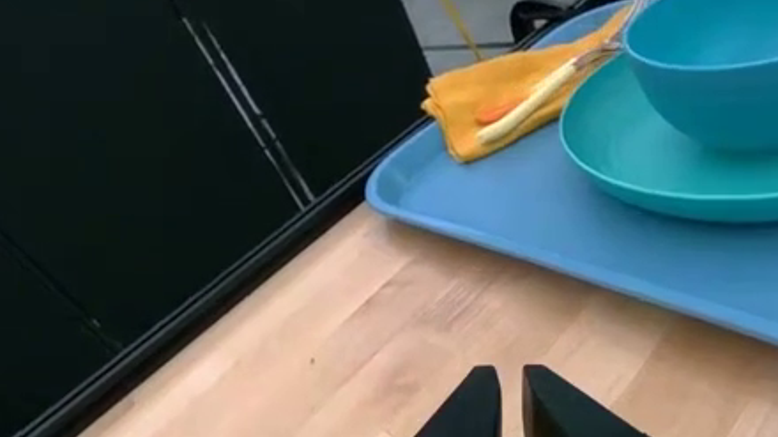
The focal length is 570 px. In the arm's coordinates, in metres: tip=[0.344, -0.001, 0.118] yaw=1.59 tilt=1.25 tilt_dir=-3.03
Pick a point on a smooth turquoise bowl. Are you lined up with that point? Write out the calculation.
Smooth turquoise bowl: at (764, 39)
Where the gripper would land if it went straight down: below the picture
Gap right in the picture: about 0.173 m
Gap up in the picture: about 0.298 m
Picture right, in the arm's axes = (cos(yaw), sin(yaw)) = (cos(1.59), sin(1.59)) = (-0.019, 1.000)
Picture up, in the arm's axes = (-sin(yaw), cos(yaw)) = (-1.000, -0.019)
Move = gap right * picture right + gap up * picture up = 0.173 * (-0.019, 1.000) + 0.298 * (-1.000, -0.019) = (-0.301, 0.167) m
Target = tip + move = (0.344, -0.001) + (-0.301, 0.167) = (0.043, 0.166) m
Length of the move = sqrt((-0.301)^2 + 0.167^2) = 0.344 m
Lined up (within 0.02 m)? 0.344 >= 0.02, so no
